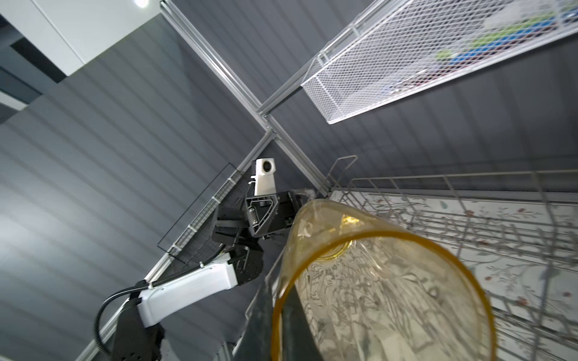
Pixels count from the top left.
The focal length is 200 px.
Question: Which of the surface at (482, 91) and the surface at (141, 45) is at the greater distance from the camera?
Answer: surface at (141, 45)

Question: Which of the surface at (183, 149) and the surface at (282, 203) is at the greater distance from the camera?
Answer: surface at (183, 149)

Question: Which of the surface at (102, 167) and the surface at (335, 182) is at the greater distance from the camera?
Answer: surface at (335, 182)

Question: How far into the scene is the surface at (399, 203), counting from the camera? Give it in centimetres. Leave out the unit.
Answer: 62.4

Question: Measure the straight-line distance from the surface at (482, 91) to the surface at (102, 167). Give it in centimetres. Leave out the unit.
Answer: 95.8

